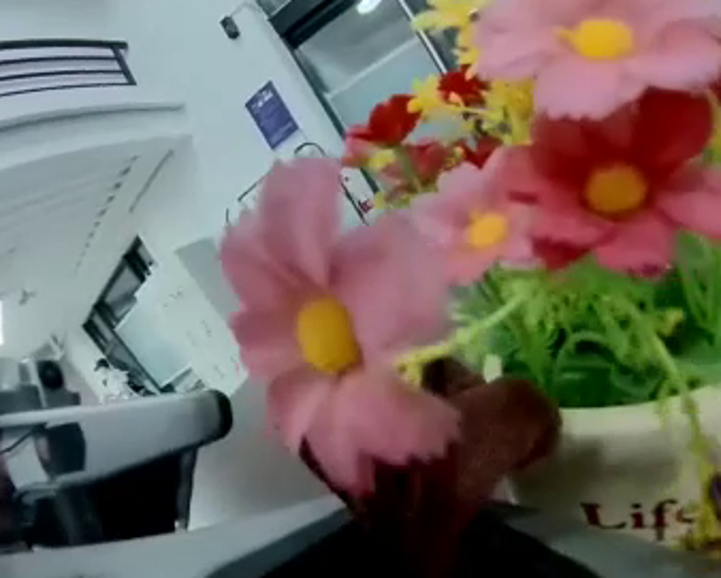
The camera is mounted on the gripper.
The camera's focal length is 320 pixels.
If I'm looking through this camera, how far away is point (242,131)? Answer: The distance from the camera to point (242,131) is 2502 mm.
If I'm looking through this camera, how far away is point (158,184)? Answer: The distance from the camera to point (158,184) is 2962 mm.
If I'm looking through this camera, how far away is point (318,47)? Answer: The distance from the camera to point (318,47) is 2421 mm.
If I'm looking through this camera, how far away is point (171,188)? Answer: The distance from the camera to point (171,188) is 2932 mm.
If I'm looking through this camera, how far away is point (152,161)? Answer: The distance from the camera to point (152,161) is 2786 mm.
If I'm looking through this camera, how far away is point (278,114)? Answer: The distance from the camera to point (278,114) is 2375 mm.
